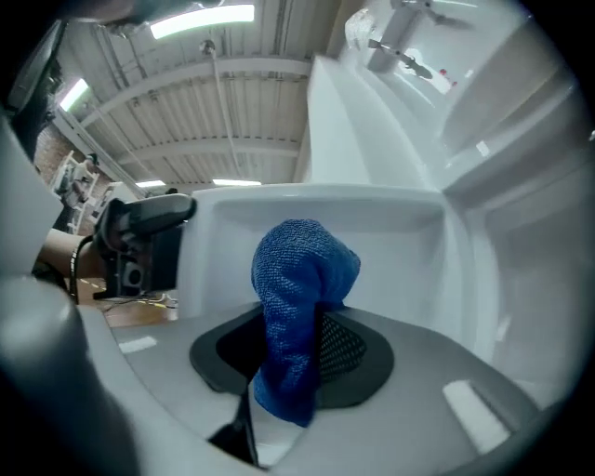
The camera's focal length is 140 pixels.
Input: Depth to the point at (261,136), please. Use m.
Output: 2.470 metres
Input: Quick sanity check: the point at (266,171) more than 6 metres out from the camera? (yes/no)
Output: no
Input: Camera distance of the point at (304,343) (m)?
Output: 0.084 metres
